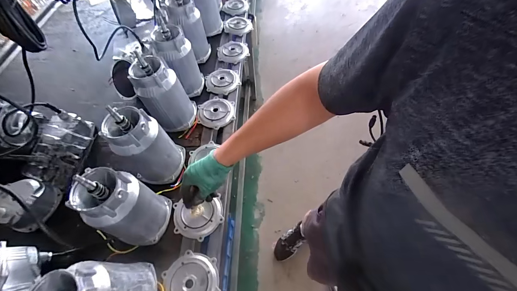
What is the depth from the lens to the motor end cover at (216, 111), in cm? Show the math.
Opposite edges: (197, 113), (235, 113)
Physical size across the line of sight ≈ 12.9 cm
Size in the image = 235 − 197 = 38 px
Focal length ≈ 230 px
Distance = focal length × physical size ÷ size in the image = 230 × 12.9 ÷ 38 = 78.1 cm
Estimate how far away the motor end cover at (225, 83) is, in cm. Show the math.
Opposite edges: (205, 81), (240, 81)
Physical size across the line of sight ≈ 13.2 cm
Size in the image = 240 − 205 = 35 px
Distance = focal length × physical size ÷ size in the image = 230 × 13.2 ÷ 35 = 86.7 cm
